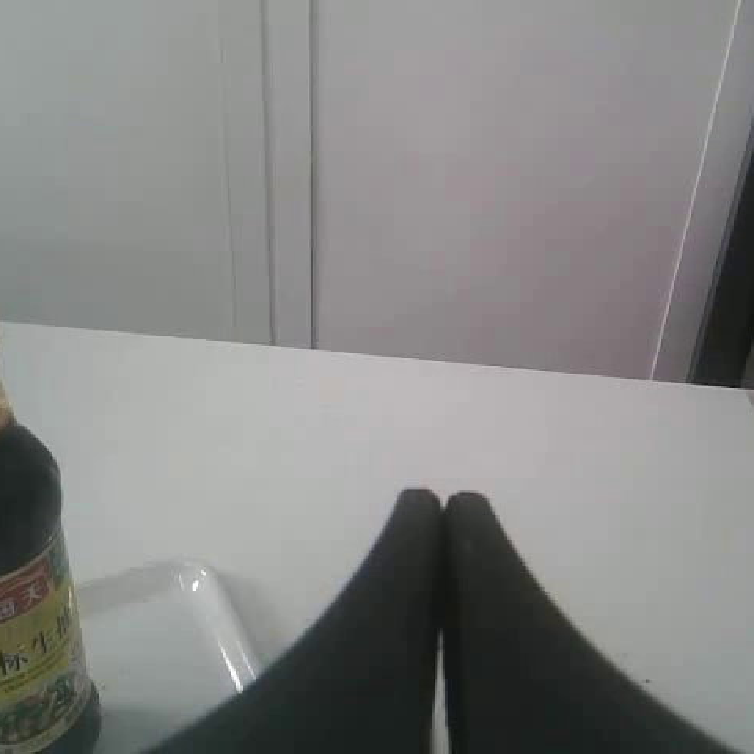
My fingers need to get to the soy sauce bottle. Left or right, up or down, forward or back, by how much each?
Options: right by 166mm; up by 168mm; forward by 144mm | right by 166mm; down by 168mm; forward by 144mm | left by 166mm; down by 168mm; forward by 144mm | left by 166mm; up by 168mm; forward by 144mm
left by 166mm; down by 168mm; forward by 144mm
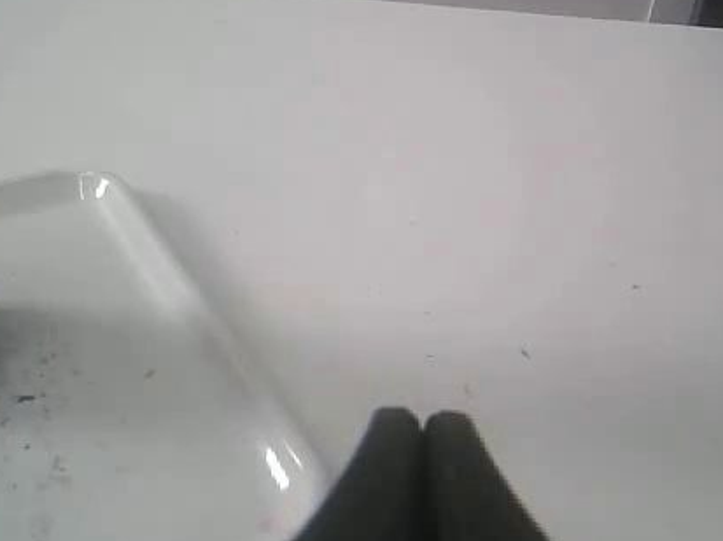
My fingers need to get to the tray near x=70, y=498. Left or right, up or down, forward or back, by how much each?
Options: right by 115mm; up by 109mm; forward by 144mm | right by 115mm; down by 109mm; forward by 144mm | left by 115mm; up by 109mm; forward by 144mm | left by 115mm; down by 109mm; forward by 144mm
left by 115mm; down by 109mm; forward by 144mm
